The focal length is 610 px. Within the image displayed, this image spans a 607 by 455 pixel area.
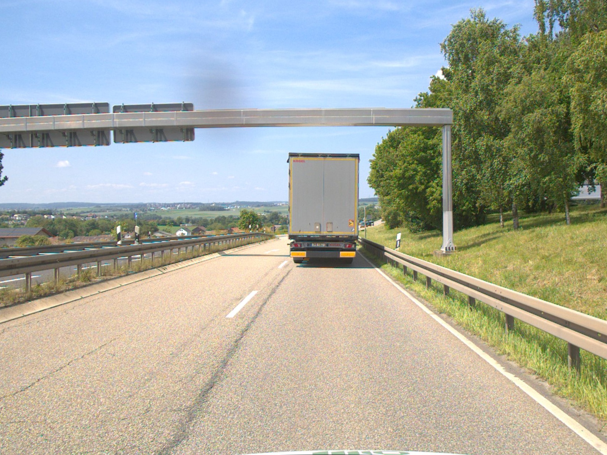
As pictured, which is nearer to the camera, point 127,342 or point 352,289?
point 127,342

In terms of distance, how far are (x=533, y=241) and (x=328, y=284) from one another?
10763mm

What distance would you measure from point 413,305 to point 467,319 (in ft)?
9.07

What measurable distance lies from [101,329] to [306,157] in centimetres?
1317

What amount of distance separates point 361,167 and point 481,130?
12384mm

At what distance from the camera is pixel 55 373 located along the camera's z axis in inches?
259

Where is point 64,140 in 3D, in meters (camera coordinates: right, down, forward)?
(-11.79, -4.11, 30.80)

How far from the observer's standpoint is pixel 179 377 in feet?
20.8

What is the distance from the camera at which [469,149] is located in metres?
30.9

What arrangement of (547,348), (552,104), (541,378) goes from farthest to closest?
(552,104)
(547,348)
(541,378)

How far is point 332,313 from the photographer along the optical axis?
426 inches

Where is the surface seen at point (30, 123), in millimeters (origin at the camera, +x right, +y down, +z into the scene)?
(-12862, -4698, 29480)

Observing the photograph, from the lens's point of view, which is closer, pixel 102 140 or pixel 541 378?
pixel 541 378

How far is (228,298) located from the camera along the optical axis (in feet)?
42.7

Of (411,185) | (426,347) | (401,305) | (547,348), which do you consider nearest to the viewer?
(547,348)

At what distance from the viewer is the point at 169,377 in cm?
640

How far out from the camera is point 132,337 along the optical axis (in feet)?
28.4

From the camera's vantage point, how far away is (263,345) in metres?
8.01

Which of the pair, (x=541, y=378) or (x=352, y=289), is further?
(x=352, y=289)

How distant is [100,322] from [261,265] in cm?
1369

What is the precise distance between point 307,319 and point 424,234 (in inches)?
1592

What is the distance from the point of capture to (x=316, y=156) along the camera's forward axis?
2151 cm

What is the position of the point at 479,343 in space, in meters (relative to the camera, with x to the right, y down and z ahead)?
(2.35, 1.48, 8.09)
